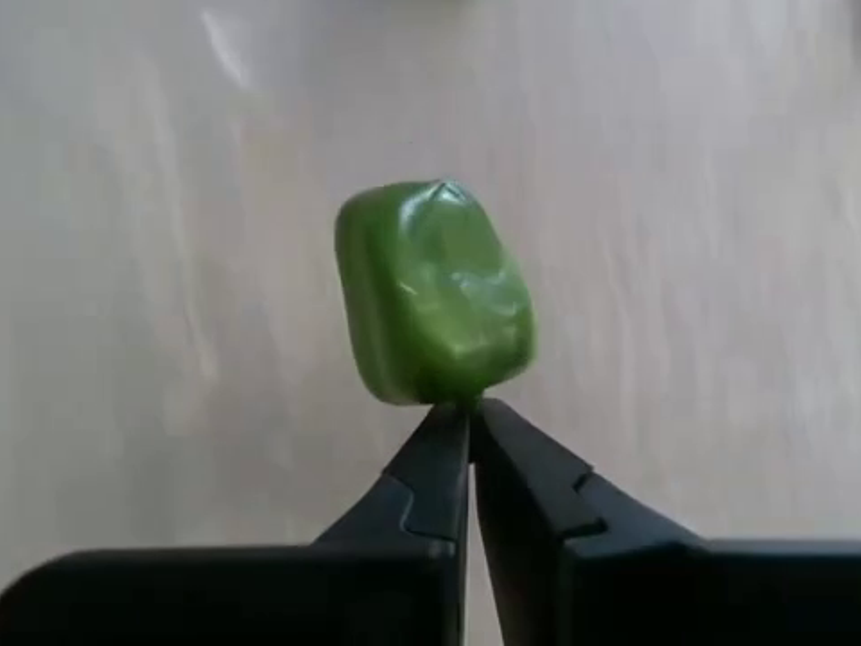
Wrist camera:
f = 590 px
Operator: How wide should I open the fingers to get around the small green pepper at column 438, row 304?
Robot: I'd estimate 3.0 centimetres.
